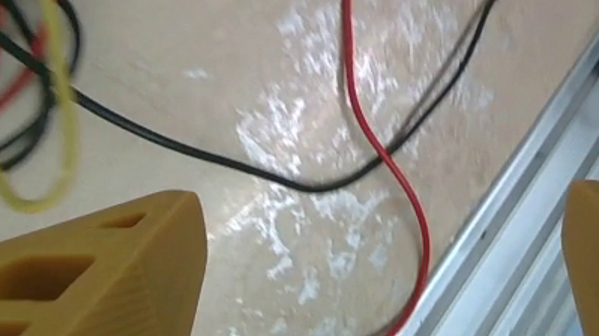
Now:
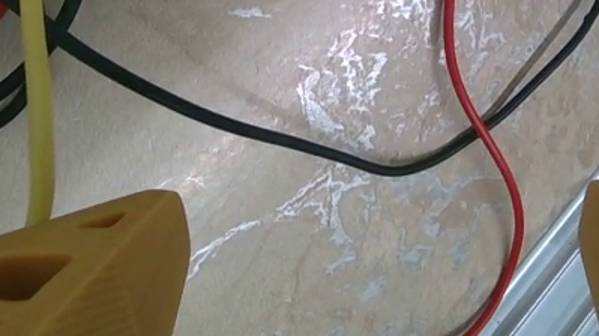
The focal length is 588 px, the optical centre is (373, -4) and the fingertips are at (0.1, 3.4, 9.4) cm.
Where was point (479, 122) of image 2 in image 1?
[383, 150]
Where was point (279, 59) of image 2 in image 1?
[222, 107]
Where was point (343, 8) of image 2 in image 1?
[268, 66]
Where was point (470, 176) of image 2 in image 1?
[381, 194]
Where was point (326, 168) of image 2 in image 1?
[262, 190]
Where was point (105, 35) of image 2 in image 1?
[95, 94]
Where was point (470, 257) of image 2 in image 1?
[389, 263]
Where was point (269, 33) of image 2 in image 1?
[213, 88]
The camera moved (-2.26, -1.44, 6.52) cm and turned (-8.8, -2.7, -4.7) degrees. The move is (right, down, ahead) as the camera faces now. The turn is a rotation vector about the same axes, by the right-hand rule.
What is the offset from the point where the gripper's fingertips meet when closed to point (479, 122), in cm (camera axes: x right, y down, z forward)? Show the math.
Match in image 1: (383, 150)
Lens distortion: small
Without the rotation = (383, 150) rotated by (8.8, 2.7, 4.7) degrees = (401, 58)
Shift in x = 401 − 479 = -78 px
Pixels from centre = 401 − 373 = 28 px
Depth = (focal length × move right − pixels from centre × move ahead) / shift = (588 × (-2.26) − 28 × 6.52) / (-78) = (-1328.88 − 182.56) / (-78) = -1511.44 / (-78) = 19.4 cm
Right of the camera = (x − centre x) × depth / focal length = (479 − 373) × 19.4 / 588 = 3.5 cm
Down from the camera = (y − centre y) × depth / focal length = (122 − (-4)) × 19.4 / 588 = 4.2 cm
From the fingertips = (right, down, depth) − fingertips = (3.5, 4.2, 19.4) − (0.1, 3.4, 9.4) = (3.4, 0.8, 10.0) cm
Would the fingertips close on that exact spot? no
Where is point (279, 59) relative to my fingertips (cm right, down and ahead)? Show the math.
Match in image 1: (222, 107)
Lens distortion: small
Without the rotation = (222, 107) rotated by (8.8, 2.7, 4.7) degrees = (249, 4)
Shift in y = 4 − 59 = -55 px
Pixels from centre = 4 − (-4) = 8 px
Depth = (focal length × move down − pixels from centre × move ahead) / shift = (588 × (-1.44) − 8 × 6.52) / (-55) = (-846.72 − 52.16) / (-55) = -898.88 / (-55) = 16.3 cm
Right of the camera = (x − centre x) × depth / focal length = (279 − 373) × 16.3 / 588 = -2.6 cm
Down from the camera = (y − centre y) × depth / focal length = (59 − (-4)) × 16.3 / 588 = 1.7 cm
From the fingertips = (right, down, depth) − fingertips = (-2.6, 1.7, 16.3) − (0.1, 3.4, 9.4) = (-2.7, -1.7, 6.9) cm
Would the fingertips close on that exact spot? no
